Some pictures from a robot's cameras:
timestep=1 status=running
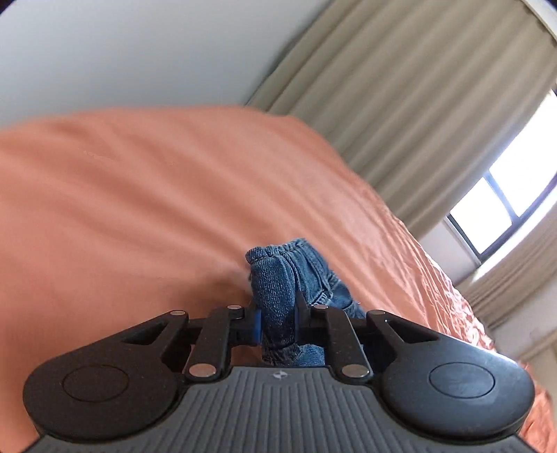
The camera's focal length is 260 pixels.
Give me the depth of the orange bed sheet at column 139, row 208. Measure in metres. approximately 0.236 m
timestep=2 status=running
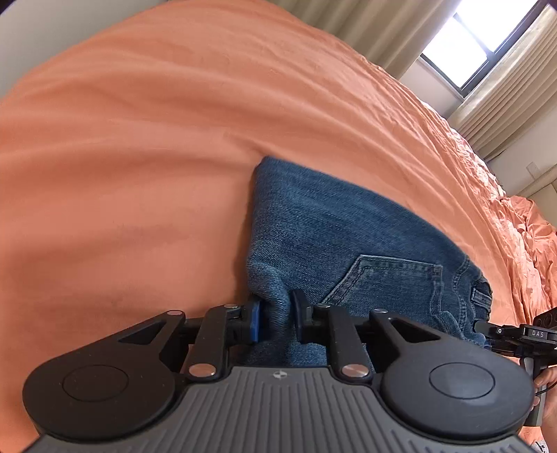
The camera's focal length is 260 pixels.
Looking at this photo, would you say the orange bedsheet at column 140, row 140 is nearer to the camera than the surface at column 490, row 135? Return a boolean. true
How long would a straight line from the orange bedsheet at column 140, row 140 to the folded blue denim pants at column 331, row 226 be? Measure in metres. approximately 0.143 m
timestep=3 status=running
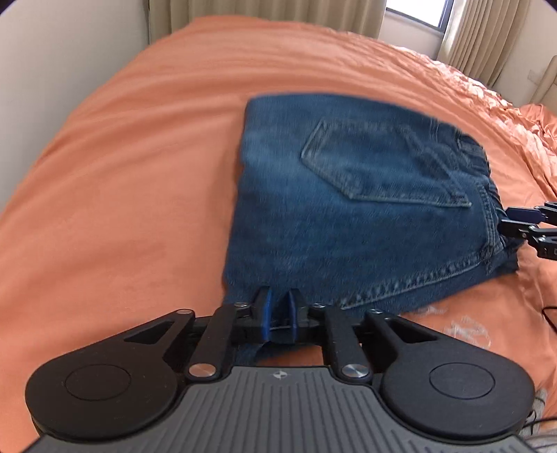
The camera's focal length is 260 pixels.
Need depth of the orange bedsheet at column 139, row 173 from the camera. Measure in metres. approximately 0.205 m
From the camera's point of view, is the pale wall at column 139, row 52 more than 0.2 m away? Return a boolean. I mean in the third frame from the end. true
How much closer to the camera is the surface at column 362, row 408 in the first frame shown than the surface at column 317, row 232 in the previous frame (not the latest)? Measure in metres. 0.110 m
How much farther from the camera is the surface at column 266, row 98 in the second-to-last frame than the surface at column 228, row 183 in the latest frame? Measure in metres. 0.031 m
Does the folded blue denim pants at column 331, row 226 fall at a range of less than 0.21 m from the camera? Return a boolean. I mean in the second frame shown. true
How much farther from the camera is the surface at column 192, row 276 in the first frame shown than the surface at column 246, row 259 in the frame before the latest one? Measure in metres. 0.080 m
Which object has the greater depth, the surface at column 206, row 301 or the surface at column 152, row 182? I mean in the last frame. the surface at column 152, row 182
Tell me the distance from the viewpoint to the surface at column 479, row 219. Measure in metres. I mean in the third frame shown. approximately 0.179 m
